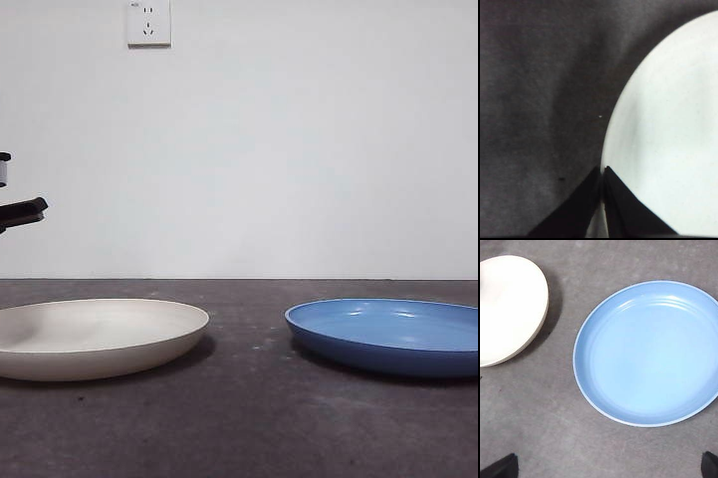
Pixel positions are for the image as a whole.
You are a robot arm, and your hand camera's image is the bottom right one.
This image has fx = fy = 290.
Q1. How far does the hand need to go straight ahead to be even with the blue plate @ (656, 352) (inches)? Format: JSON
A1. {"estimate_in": 10.5}

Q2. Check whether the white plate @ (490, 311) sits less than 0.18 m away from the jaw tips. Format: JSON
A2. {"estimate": false}

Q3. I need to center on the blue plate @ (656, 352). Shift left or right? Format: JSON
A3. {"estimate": "right"}

